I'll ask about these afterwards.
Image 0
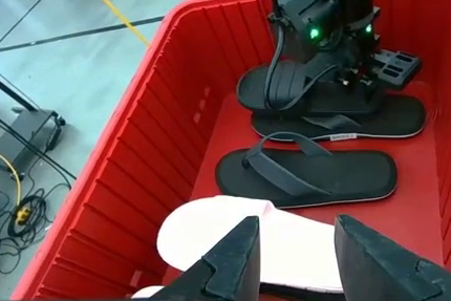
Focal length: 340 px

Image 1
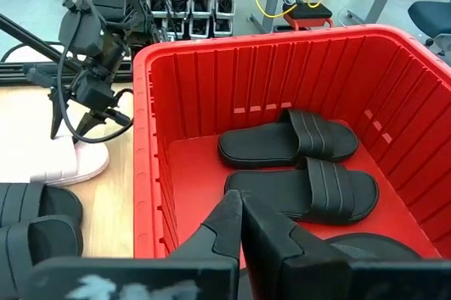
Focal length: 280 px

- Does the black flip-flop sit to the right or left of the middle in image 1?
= right
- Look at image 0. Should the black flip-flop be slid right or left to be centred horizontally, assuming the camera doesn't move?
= left
